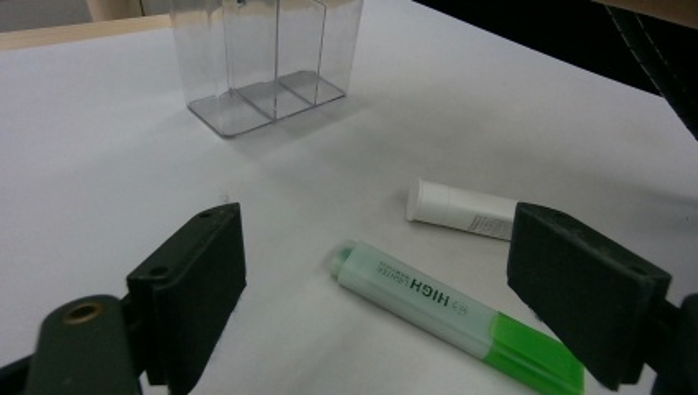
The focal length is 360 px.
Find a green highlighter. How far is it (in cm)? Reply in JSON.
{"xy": [460, 316], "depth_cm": 16.2}
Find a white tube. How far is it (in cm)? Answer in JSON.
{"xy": [460, 213], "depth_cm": 20.7}
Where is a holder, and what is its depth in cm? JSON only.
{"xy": [272, 56], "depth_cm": 23.7}
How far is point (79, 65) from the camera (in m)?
0.298
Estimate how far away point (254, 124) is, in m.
0.263
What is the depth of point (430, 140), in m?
0.293
